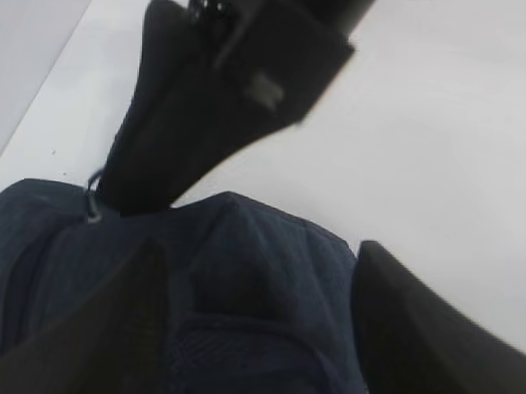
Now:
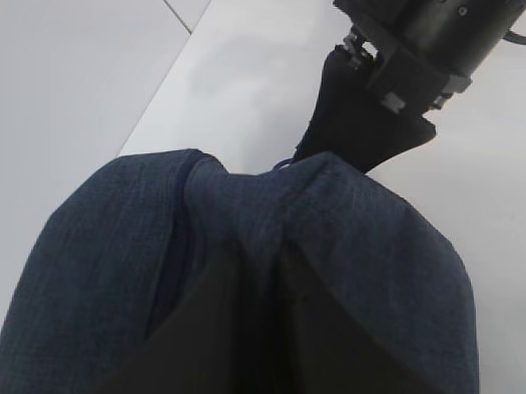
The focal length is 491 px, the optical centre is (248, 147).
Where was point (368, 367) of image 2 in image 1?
on the gripper
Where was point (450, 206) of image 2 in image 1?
[347, 154]
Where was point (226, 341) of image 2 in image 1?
on the gripper
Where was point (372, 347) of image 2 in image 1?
on the gripper
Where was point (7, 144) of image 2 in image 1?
out of view
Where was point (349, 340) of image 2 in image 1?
on the gripper
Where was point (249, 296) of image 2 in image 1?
on the gripper
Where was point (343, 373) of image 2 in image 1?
on the gripper
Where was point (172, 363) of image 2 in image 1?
on the gripper
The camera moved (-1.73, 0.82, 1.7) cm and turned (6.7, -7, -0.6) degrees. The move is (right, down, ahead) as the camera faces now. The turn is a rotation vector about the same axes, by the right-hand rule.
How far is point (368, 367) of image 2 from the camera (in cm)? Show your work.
Same point in image 1: it moves with the camera, so can't triangulate
Depth by eye ≈ 7.0 cm
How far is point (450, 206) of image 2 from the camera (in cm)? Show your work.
Same point in image 1: (347, 154)
Lens distortion: small
Without the rotation = (347, 154) rotated by (-6.7, 7, 0.6) degrees = (412, 214)
Shift in x = 412 - 450 = -38 px
Pixels from centre = 412 - 248 = 164 px
Depth = (focal length * move right - pixels from centre * move ahead) / shift = (491 * (-1.73) - 164 * 1.7) / (-38) = (-849.43 - 278.8) / (-38) = -1128.23 / (-38) = 29.7 cm
